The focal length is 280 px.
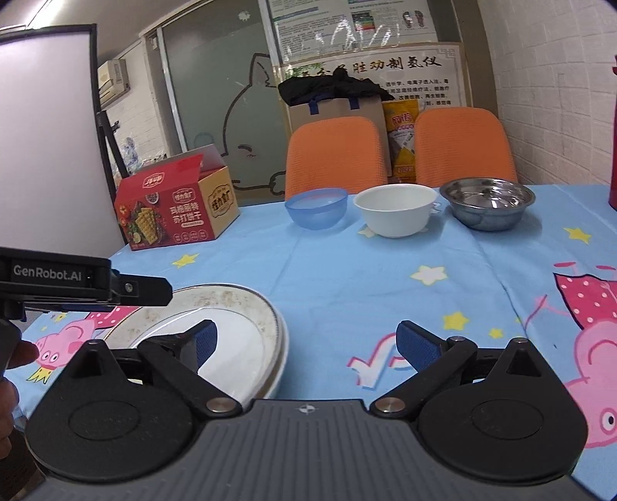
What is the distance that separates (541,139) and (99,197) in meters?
1.443

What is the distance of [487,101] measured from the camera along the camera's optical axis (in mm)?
1056

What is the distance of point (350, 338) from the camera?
0.225 meters

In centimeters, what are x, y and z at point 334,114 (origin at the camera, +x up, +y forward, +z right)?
(58.8, 113.8, 11.0)

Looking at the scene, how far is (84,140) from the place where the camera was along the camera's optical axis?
0.572m

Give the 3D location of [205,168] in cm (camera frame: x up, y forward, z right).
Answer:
(16.2, 52.6, -20.3)

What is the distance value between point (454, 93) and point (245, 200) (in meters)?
1.325

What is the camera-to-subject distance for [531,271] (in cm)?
23.6

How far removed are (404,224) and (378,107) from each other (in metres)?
0.963

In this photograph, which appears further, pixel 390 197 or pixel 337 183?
pixel 337 183

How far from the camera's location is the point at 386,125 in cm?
119.8

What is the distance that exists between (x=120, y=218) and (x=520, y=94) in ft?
4.466

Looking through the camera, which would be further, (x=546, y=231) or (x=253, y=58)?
(x=253, y=58)

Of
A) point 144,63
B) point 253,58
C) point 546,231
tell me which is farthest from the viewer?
point 144,63

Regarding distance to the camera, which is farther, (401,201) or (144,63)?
(144,63)

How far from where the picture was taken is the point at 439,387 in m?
0.063

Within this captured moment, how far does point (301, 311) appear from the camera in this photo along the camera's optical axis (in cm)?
27.1

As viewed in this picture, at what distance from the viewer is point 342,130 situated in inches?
36.04

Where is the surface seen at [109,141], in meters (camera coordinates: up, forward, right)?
(0.301, 0.608, -0.544)

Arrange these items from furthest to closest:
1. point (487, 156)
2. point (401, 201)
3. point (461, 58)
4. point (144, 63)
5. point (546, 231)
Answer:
point (144, 63)
point (461, 58)
point (487, 156)
point (401, 201)
point (546, 231)

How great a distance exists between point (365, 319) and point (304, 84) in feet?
3.939

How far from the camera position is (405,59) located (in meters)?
1.079

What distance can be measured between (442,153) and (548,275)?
2.436ft
